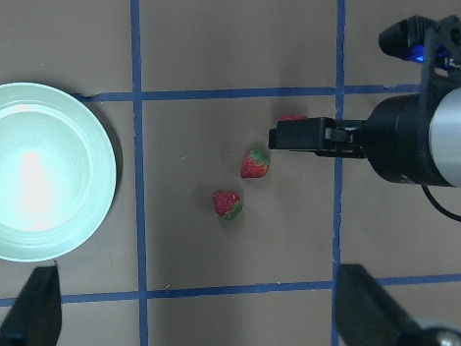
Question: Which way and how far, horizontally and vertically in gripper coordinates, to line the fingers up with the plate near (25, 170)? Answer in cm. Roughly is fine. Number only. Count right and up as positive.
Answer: [-17, -4]

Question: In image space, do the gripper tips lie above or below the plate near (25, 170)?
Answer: below

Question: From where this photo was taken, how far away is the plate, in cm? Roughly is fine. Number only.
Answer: 52

